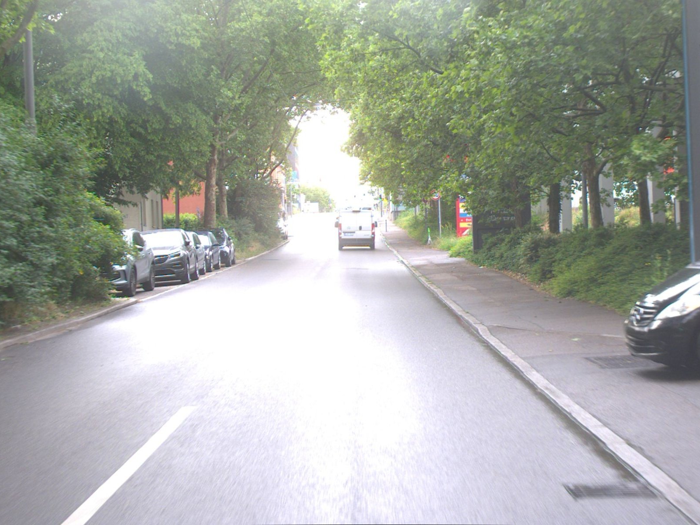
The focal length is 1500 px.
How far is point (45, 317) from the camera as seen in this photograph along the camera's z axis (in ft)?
79.3

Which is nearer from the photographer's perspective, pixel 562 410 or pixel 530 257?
pixel 562 410

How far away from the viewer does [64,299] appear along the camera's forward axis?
26.3 metres

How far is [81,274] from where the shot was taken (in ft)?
91.2

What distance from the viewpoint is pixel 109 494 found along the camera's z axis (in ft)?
28.9

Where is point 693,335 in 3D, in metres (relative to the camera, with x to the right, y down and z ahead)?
(3.22, 0.68, 14.00)

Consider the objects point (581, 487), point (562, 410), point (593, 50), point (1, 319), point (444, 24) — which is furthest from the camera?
point (444, 24)

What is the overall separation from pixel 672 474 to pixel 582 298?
61.6 feet

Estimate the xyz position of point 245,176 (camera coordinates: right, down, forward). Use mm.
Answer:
(-5190, -4265, 74572)

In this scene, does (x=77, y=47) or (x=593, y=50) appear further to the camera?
(x=77, y=47)

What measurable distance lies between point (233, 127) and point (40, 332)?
45.8 meters

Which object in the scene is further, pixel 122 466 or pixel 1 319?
pixel 1 319

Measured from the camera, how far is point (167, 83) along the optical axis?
204 ft

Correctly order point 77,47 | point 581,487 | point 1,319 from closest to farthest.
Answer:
point 581,487 → point 1,319 → point 77,47

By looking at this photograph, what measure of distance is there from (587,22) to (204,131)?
35514mm

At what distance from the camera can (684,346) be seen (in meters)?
14.4

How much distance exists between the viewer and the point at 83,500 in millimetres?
8700

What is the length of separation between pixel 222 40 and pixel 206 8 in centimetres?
142

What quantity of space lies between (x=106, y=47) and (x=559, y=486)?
4924cm

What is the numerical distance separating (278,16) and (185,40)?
4.34 metres

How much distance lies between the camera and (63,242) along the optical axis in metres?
22.8

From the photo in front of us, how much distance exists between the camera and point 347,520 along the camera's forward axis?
8034mm

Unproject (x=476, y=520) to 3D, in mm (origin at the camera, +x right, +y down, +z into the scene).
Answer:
(680, 1383, 8078)
